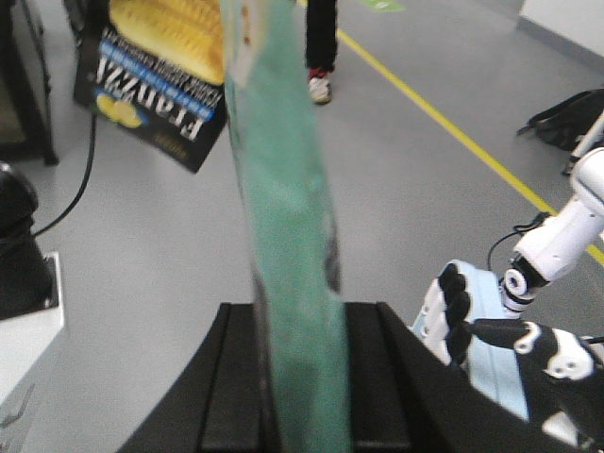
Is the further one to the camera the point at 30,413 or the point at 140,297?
the point at 140,297

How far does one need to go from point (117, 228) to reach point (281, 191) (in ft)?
5.585

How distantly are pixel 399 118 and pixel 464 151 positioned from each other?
1.267 feet

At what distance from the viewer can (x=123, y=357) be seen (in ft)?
4.213

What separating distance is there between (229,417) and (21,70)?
6.142 feet

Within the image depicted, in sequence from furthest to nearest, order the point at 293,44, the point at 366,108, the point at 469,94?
1. the point at 469,94
2. the point at 366,108
3. the point at 293,44

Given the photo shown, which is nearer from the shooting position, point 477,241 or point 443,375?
point 443,375

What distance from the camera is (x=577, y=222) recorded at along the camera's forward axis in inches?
30.19

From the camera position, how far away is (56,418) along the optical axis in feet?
3.753

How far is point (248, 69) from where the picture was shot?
0.069 meters

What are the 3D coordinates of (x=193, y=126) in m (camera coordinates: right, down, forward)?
(-0.070, -0.055, 0.305)

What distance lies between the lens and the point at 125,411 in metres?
1.172

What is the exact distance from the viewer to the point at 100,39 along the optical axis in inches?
10.96

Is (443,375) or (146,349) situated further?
(146,349)

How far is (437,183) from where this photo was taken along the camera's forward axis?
2.046 metres

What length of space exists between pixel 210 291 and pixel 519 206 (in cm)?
133.7

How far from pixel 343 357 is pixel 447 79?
3.039 m

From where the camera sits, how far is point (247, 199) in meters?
0.074

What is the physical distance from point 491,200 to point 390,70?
125.4cm

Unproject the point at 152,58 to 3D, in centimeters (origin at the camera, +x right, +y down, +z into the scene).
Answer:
(-8.7, -8.9, 27.4)

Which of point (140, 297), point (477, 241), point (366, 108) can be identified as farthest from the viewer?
point (366, 108)

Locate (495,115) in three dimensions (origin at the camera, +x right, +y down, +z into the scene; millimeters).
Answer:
(1067, -523, 2577)

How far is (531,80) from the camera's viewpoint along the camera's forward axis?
2974 millimetres
